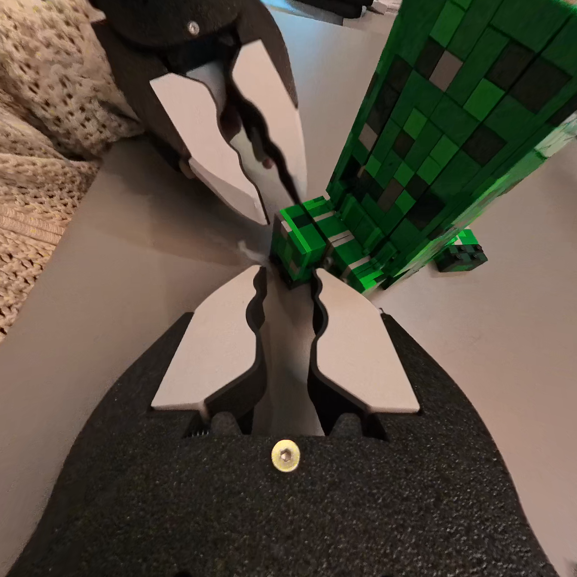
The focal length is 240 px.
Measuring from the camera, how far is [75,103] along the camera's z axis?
0.626 feet

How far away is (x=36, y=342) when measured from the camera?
0.441 feet

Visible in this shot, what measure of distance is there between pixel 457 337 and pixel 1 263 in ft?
0.99

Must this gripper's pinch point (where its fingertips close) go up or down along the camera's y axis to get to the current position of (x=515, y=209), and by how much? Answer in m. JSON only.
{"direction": "up", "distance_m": 0.075}

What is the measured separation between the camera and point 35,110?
0.19m

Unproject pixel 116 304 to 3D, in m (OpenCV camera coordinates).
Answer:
(-0.107, 0.010, 0.150)

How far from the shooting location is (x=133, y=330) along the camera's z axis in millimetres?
145

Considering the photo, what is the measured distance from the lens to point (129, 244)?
0.556 feet

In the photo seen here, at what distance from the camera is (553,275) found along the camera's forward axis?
222 millimetres

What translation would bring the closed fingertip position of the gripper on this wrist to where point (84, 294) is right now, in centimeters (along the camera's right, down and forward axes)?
(-12.7, 1.3, 0.7)

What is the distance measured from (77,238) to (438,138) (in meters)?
0.21

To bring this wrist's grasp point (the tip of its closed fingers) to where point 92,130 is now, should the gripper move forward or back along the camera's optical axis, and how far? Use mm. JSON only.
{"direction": "forward", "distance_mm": 60}

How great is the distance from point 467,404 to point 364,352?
2.8 cm

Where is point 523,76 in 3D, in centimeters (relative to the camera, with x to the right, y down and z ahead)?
(6.3, -5.7, 6.5)

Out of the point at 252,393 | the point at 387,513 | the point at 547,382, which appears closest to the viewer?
the point at 387,513

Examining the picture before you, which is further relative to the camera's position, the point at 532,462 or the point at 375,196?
the point at 532,462

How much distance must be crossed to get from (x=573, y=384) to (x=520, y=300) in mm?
67

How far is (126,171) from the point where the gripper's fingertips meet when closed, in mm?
168

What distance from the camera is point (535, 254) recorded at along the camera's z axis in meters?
0.23

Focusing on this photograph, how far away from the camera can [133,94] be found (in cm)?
12.3

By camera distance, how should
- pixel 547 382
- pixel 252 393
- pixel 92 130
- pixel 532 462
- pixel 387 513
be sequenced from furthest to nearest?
1. pixel 92 130
2. pixel 547 382
3. pixel 532 462
4. pixel 252 393
5. pixel 387 513

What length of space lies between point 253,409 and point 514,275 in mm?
246

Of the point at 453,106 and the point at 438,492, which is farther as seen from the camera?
the point at 453,106

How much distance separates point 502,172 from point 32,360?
22.6 centimetres

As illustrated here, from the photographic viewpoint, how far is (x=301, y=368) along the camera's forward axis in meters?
0.15

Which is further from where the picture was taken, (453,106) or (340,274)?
(340,274)

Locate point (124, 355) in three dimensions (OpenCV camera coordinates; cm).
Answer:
(-9.4, 3.8, 13.9)
